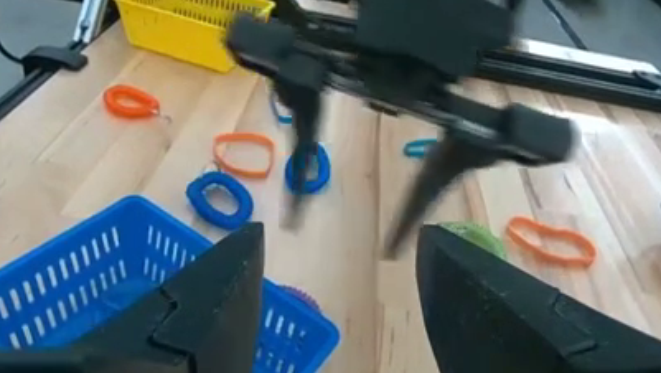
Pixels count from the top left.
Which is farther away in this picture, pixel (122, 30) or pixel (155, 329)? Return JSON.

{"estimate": "pixel (122, 30)"}

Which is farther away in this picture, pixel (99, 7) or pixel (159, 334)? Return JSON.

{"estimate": "pixel (99, 7)"}

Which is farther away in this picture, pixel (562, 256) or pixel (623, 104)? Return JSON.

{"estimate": "pixel (623, 104)"}

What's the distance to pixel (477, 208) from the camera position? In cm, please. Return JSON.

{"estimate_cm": 46.7}

